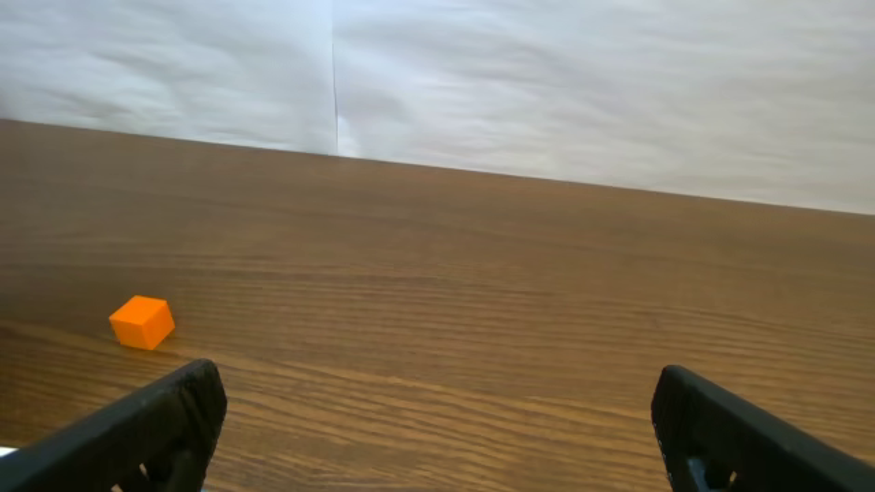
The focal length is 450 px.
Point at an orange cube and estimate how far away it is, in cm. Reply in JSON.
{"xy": [141, 324], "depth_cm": 30.8}
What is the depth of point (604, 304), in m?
0.397
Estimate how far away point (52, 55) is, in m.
0.618
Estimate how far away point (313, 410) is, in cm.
28.7
